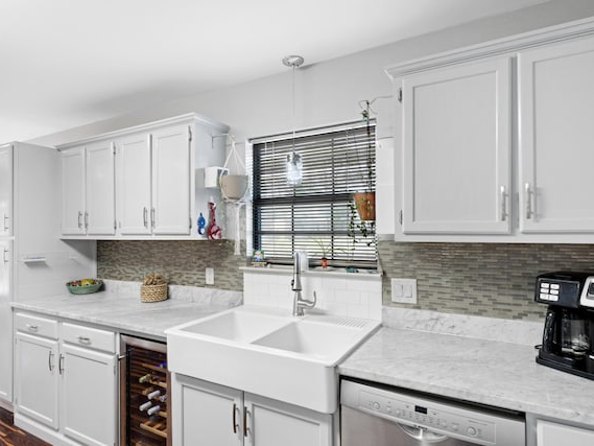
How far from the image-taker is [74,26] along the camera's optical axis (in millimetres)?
1883

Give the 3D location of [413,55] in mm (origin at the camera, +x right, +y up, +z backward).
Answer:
(634, 906, -2010)

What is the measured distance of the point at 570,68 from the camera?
1.39 meters

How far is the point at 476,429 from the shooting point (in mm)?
1222

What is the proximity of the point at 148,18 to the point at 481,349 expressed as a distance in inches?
87.1

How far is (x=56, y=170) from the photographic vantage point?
313cm

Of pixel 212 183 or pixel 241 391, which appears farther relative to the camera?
pixel 212 183

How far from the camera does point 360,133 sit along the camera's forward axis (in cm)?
223

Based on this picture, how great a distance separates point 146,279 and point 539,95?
269cm

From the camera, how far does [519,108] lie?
4.82 ft

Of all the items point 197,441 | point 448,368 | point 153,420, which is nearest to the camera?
point 448,368

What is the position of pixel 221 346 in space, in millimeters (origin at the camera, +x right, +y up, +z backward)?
(-341, -559, -1678)

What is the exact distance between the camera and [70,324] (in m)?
2.43

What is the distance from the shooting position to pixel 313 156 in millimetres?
2422

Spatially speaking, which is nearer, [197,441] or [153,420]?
[197,441]

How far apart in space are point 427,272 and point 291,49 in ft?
4.80

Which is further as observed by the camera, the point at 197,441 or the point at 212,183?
the point at 212,183

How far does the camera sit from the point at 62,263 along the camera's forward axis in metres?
3.15

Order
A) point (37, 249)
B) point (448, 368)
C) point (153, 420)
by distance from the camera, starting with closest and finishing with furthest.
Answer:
point (448, 368)
point (153, 420)
point (37, 249)

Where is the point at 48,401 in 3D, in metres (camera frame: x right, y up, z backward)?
(-1.72, -1.23, -2.55)

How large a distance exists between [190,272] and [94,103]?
158 cm

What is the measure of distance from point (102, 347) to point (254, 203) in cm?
132

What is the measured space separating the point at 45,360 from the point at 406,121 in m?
2.79
